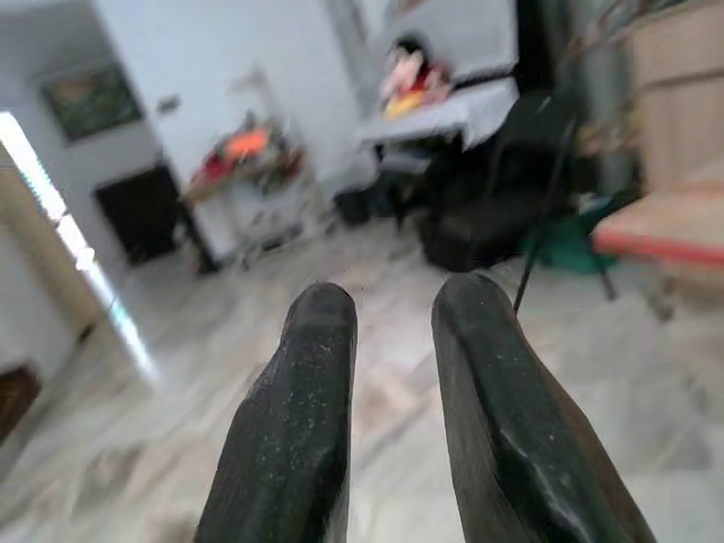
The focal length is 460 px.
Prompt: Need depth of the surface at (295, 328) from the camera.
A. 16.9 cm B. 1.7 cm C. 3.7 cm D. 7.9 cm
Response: D

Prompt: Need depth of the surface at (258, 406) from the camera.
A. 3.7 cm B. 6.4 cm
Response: B

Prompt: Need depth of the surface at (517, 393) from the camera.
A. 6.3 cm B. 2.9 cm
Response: A

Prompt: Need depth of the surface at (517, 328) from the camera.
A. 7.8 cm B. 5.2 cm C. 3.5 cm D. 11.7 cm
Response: A

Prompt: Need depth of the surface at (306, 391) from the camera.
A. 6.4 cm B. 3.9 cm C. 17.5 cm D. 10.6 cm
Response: A

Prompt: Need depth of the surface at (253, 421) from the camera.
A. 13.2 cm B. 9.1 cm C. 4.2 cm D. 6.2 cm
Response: D

